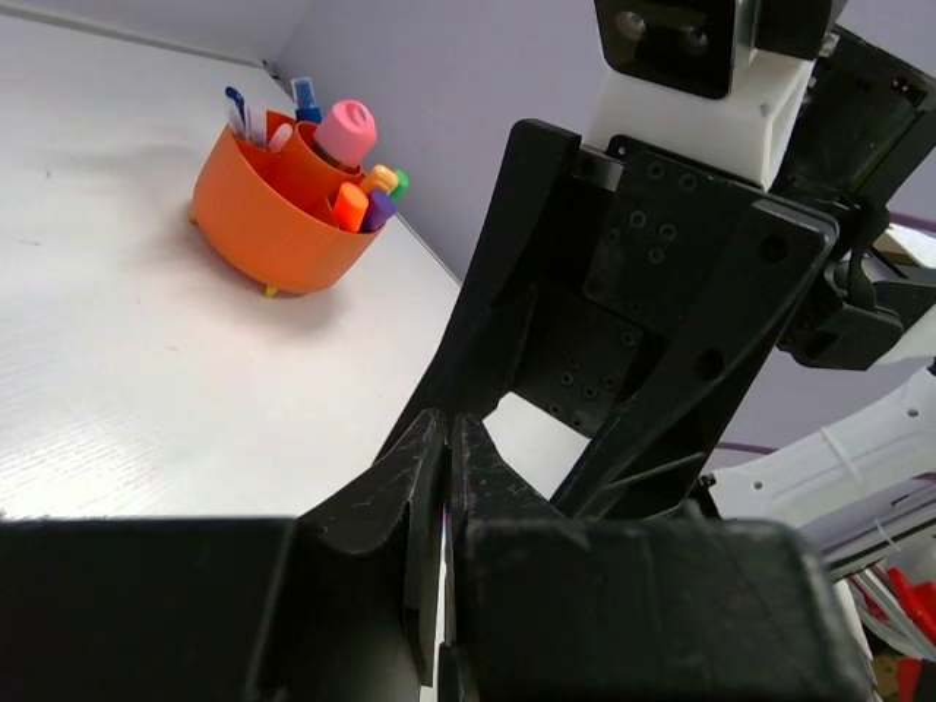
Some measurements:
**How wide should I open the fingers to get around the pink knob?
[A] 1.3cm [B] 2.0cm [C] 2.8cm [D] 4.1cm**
[D]

